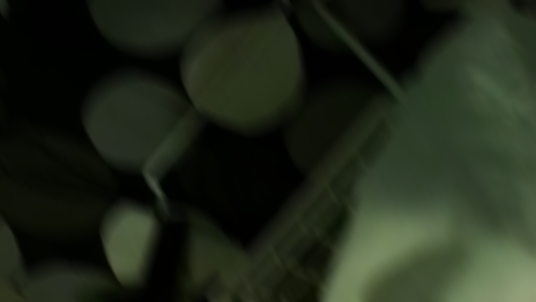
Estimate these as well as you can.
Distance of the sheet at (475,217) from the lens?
about 197 mm
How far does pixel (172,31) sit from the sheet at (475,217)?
about 354 mm
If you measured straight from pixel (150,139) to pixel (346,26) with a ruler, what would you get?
about 182 mm
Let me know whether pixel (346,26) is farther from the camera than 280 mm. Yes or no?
yes
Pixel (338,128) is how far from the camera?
about 532 mm
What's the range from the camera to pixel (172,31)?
about 506 mm
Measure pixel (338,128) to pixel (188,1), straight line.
about 152 mm
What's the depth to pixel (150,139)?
about 550 mm
